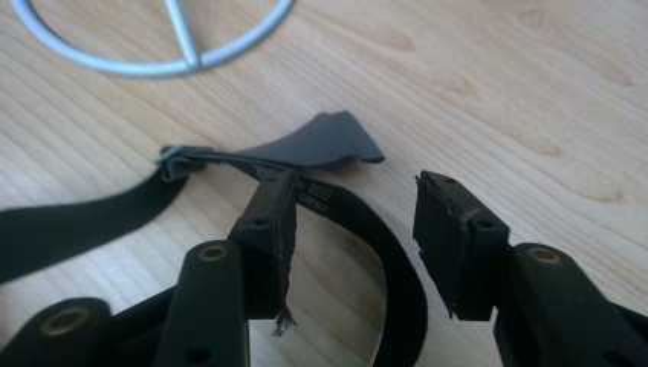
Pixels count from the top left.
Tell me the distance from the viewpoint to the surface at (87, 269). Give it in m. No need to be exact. 0.12 m.
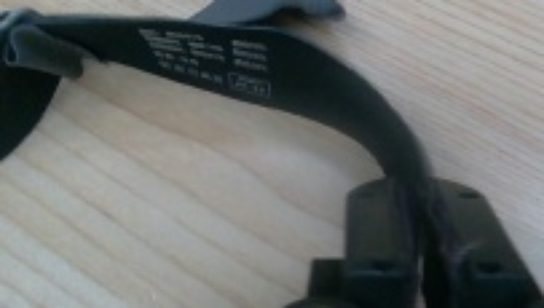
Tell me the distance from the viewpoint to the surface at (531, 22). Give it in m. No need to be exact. 0.16 m.
